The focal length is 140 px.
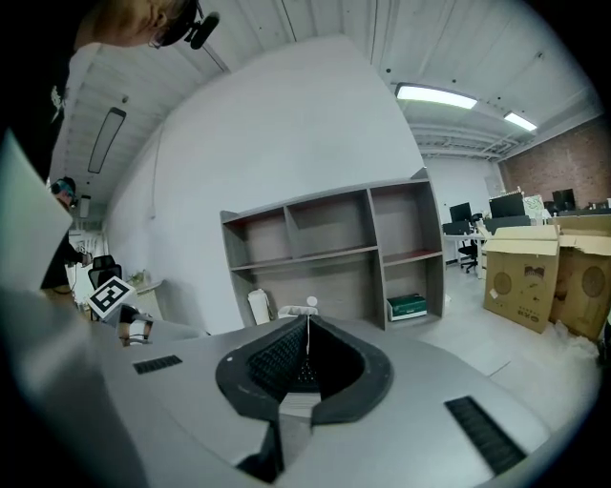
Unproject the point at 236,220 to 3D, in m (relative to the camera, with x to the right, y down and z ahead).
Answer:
(-0.315, -0.103, 0.597)

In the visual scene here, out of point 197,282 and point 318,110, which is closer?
point 318,110

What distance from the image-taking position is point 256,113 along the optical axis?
2.252 ft

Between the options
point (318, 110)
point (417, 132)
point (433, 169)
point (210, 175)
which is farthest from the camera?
point (433, 169)

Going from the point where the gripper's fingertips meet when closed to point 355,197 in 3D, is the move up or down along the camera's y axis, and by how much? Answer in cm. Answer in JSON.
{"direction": "up", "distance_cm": 24.3}

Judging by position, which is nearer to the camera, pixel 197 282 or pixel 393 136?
pixel 393 136

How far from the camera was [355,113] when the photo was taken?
578mm

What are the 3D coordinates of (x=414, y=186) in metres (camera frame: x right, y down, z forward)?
(0.427, -0.229, 0.473)

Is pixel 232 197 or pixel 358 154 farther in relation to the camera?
pixel 232 197

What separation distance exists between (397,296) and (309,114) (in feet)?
3.368

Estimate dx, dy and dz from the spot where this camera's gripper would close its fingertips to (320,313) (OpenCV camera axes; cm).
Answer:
(6.9, 28.4, 55.2)

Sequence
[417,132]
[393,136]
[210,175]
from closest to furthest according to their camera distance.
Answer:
1. [393,136]
2. [210,175]
3. [417,132]

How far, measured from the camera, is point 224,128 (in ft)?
2.416

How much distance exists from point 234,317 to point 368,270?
0.801m

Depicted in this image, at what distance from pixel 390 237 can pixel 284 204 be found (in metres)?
0.470

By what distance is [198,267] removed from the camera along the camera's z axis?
80.6 cm

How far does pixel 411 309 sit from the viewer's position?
49.1 cm

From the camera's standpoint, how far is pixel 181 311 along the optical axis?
88.4 centimetres

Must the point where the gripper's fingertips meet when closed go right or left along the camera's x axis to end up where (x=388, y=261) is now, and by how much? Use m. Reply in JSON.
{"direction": "right", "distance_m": 0.301}

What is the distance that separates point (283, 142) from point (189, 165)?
2.483ft

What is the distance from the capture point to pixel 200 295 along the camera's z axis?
32.20 inches

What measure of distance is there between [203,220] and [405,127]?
125.7 centimetres

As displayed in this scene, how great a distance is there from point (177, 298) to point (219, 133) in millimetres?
1285

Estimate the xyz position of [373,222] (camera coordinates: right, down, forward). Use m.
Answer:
(0.229, -0.073, 0.469)

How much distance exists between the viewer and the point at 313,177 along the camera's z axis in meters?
0.637

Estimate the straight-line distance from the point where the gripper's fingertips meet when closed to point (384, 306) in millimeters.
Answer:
499

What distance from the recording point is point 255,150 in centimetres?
69.3
